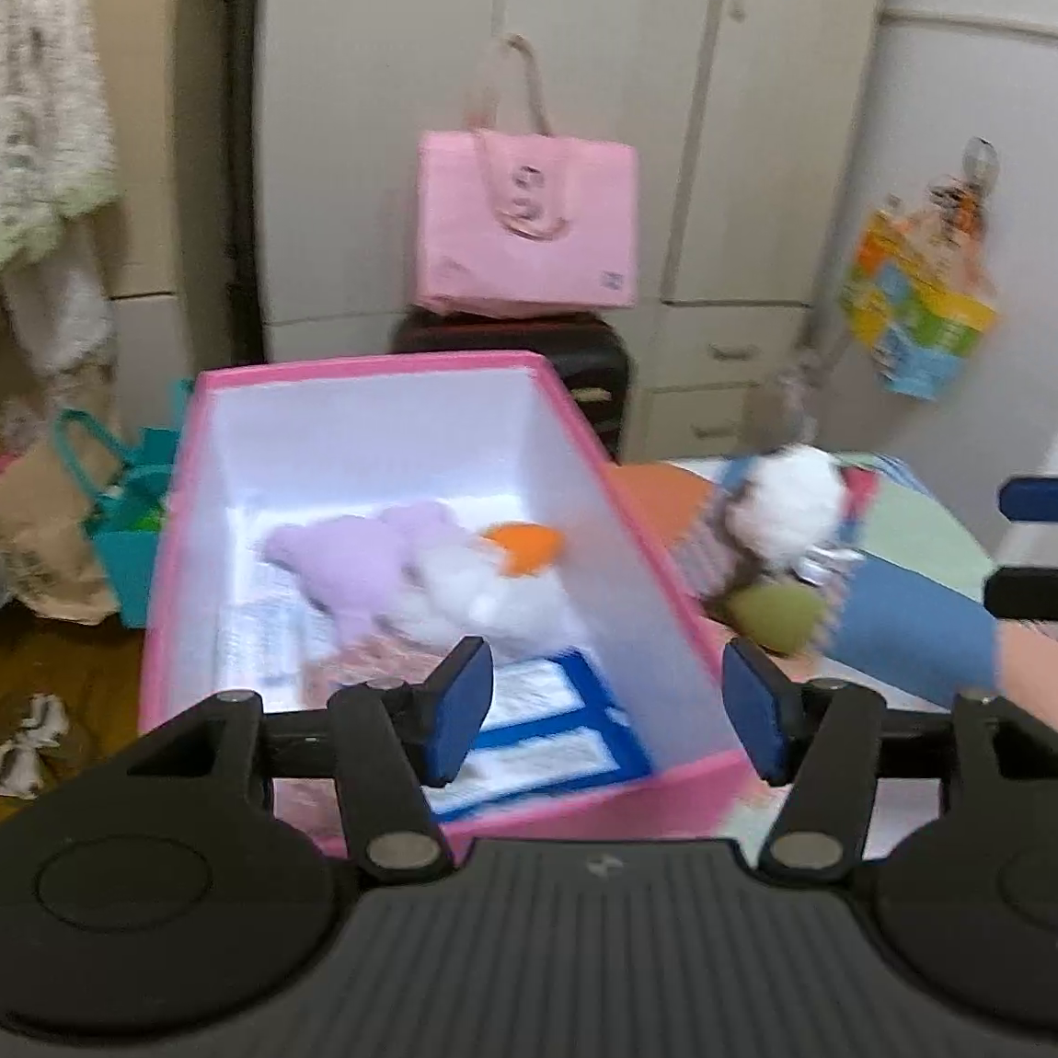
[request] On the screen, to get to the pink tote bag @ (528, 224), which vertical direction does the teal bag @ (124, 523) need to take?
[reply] up
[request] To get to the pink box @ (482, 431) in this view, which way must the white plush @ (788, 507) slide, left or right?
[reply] left
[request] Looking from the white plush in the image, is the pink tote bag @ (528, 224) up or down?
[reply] up
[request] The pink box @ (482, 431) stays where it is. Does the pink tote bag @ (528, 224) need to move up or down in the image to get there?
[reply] down
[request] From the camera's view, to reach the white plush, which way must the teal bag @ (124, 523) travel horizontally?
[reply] right
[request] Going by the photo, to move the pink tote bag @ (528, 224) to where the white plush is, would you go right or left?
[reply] right
